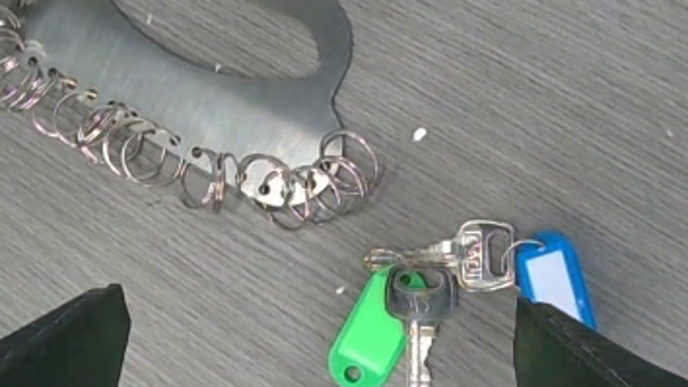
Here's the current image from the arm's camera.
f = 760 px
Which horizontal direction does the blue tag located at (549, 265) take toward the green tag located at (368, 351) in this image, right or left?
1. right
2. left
2. left
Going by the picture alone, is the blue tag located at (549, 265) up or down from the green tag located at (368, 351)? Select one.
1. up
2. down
1. up
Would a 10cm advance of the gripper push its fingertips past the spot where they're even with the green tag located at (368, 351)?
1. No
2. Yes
2. Yes
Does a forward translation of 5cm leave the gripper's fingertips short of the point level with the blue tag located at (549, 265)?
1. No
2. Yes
2. Yes
